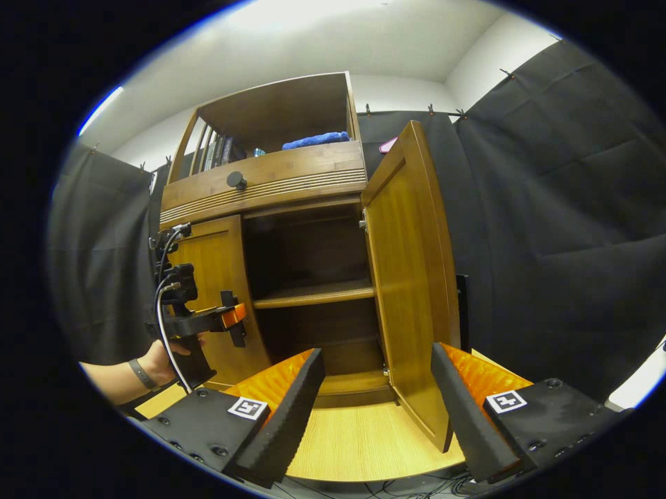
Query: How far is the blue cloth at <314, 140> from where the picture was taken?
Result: Looks like 498mm.
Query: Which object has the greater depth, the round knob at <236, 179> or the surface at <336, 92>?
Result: I think the surface at <336, 92>.
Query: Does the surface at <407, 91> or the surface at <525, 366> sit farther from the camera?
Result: My answer is the surface at <407, 91>.
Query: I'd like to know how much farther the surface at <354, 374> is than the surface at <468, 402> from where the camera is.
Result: Approximately 493mm.
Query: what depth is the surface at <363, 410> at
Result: 442mm from the camera.
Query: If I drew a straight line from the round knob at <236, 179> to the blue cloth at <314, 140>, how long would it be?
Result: Looks like 223mm.
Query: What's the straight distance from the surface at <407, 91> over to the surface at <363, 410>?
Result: 1815mm
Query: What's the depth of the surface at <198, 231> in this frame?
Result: About 462mm from the camera.
